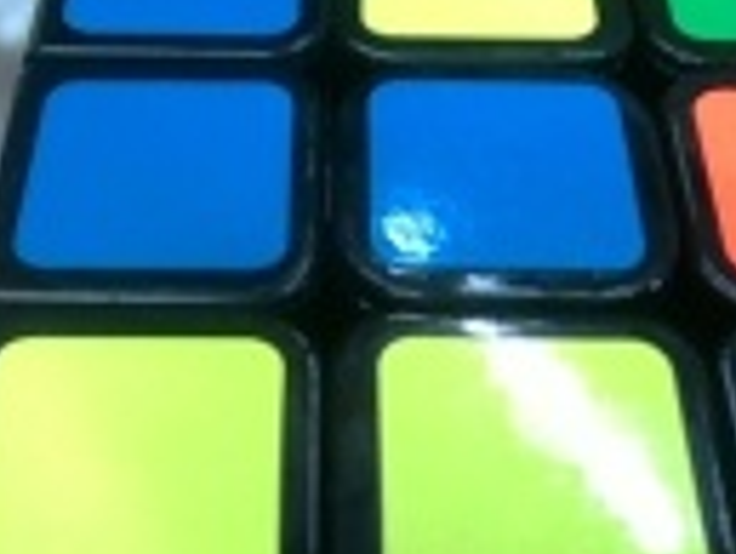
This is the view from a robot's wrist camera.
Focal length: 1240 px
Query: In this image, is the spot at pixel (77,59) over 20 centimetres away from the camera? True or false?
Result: False
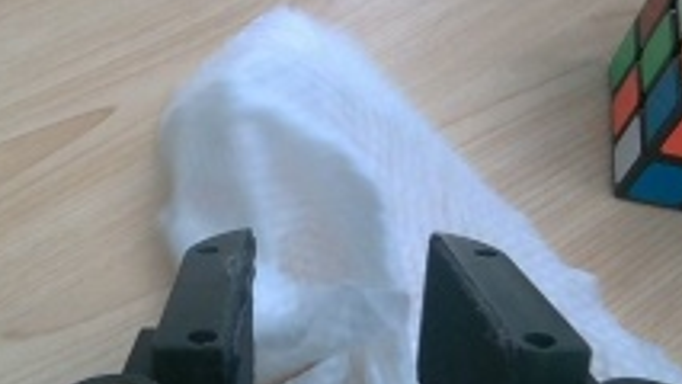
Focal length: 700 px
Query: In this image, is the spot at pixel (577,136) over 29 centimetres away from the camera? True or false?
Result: False
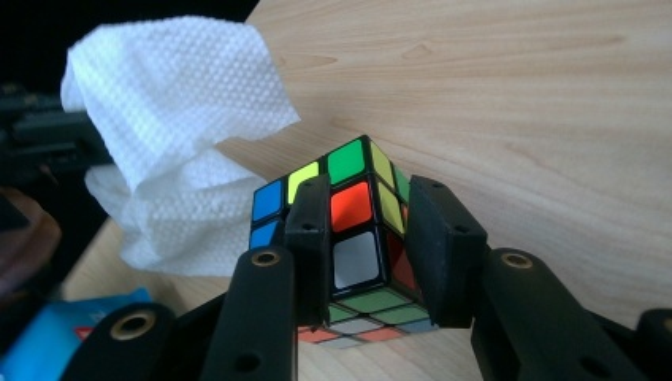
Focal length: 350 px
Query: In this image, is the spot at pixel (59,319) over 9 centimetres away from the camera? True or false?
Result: True
